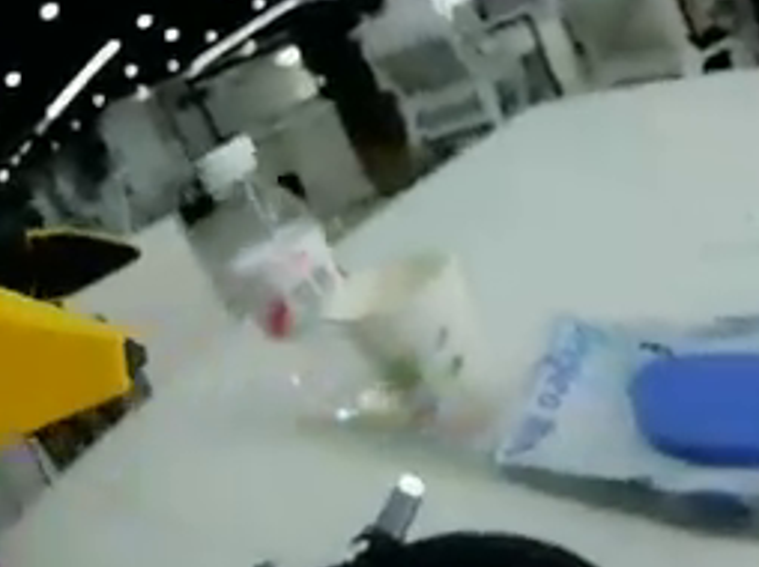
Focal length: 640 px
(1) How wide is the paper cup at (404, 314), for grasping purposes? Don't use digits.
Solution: eight centimetres
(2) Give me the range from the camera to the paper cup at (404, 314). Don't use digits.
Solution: thirty centimetres
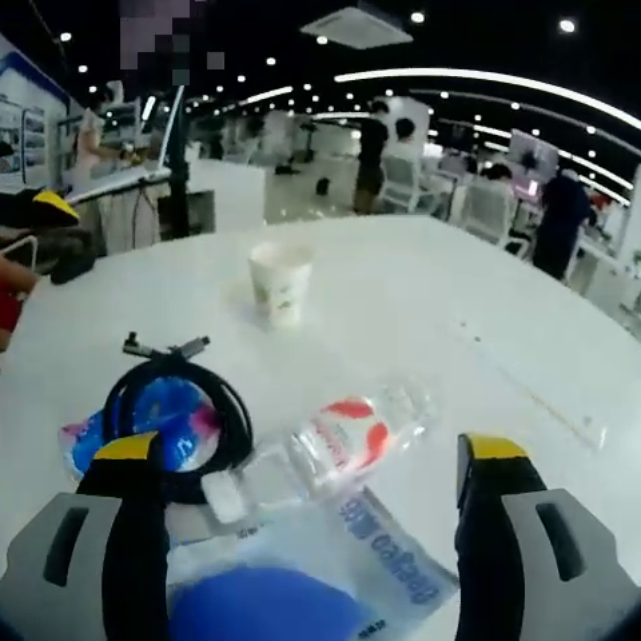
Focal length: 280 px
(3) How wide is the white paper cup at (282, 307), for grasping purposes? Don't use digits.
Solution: six centimetres
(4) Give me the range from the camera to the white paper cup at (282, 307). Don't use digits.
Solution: thirty centimetres
